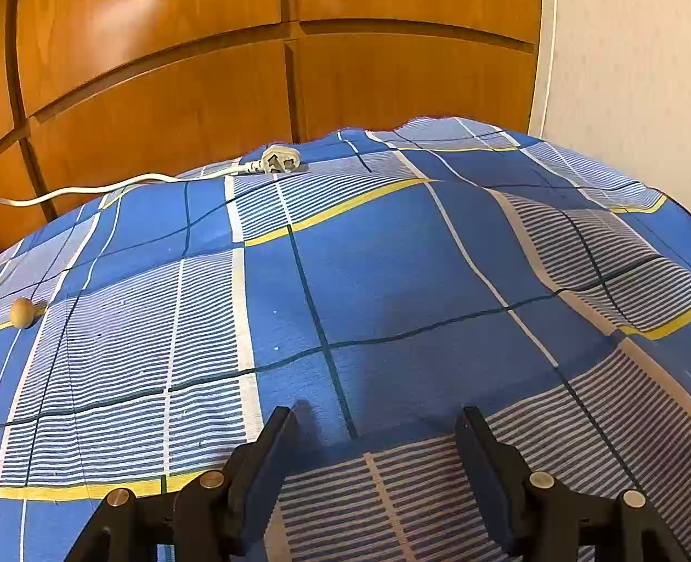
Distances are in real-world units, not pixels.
> Please estimate how far the spot at pixel x=417, y=475 lies from the spot at pixel x=613, y=241.
It comes to 18.9 centimetres.
> Which is more close to camera, the spot at pixel x=416, y=170 or the spot at pixel x=607, y=397?
The closer one is the spot at pixel x=607, y=397.
> I'd like the distance from the camera to the spot at pixel x=532, y=403.
Its depth is about 11.5 centimetres.
> I want to know how far the spot at pixel x=613, y=241 is from the camera.
Estimated at 16.7 centimetres.
> nearer the camera? the spot at pixel x=354, y=212 or the spot at pixel x=417, y=475
Closer: the spot at pixel x=417, y=475
> what depth is the spot at pixel x=636, y=265 at
Maybe 15.6 centimetres.
